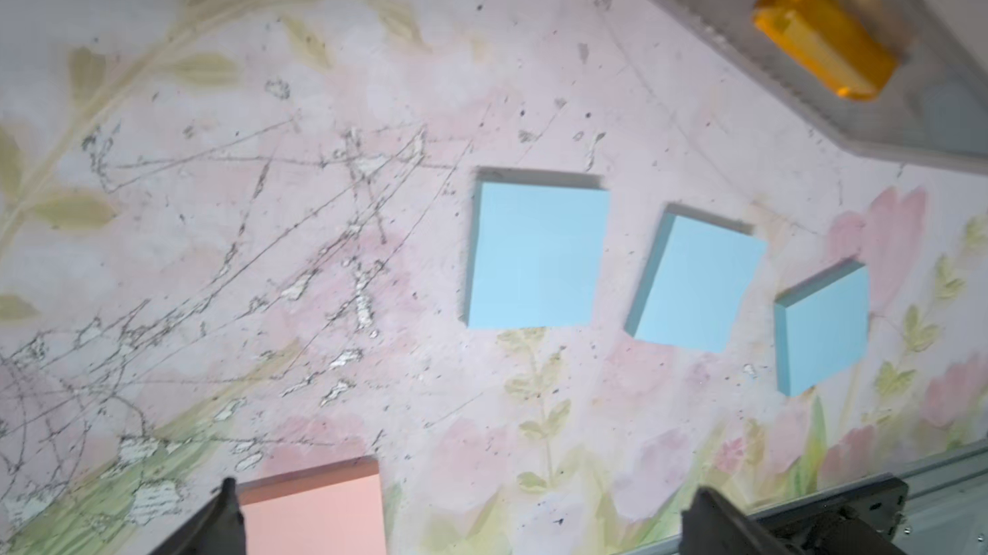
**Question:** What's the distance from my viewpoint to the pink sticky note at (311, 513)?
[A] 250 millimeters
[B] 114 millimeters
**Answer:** [A]

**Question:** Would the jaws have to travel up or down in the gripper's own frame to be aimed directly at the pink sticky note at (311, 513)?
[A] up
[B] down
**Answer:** [B]

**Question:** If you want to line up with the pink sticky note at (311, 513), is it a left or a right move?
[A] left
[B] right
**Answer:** [A]

